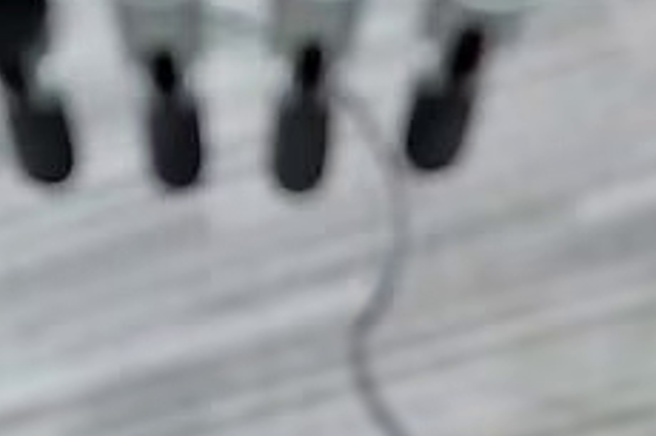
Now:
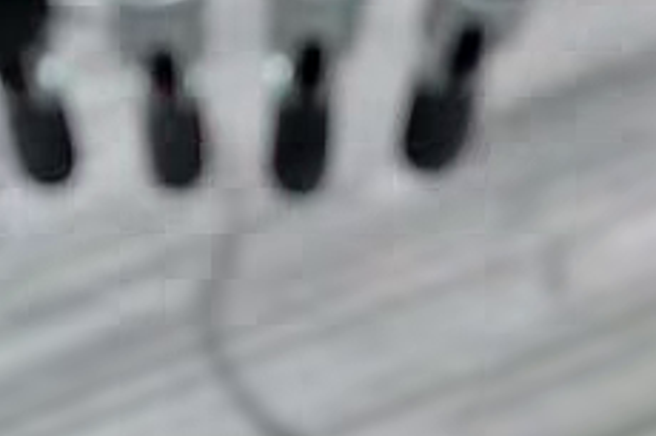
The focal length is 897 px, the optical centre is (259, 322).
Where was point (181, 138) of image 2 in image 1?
on the gripper
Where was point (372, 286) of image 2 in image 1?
[563, 305]
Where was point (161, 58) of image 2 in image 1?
on the gripper
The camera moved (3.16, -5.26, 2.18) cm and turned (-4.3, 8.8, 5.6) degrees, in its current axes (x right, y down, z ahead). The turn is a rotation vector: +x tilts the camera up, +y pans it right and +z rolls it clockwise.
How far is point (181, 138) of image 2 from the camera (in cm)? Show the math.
Match in image 1: it moves with the camera, so can't triangulate
Depth by eye ≈ 16.6 cm
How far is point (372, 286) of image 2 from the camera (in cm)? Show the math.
Match in image 1: (563, 305)
Lens distortion: small
Corrected for the turn = (563, 305) rotated by (4.3, -8.8, -5.6) degrees = (411, 217)
Disparity in y = 217 − 286 = -69 px
Pixels from centre = 217 − 322 = -105 px
Depth = (focal length × move down − pixels from centre × move ahead) / disparity = (897 × (-5.26) − (-105) × 2.18) / (-69) = (-4718.22 − (-228.9)) / (-69) = -4489.32 / (-69) = 65.1 cm
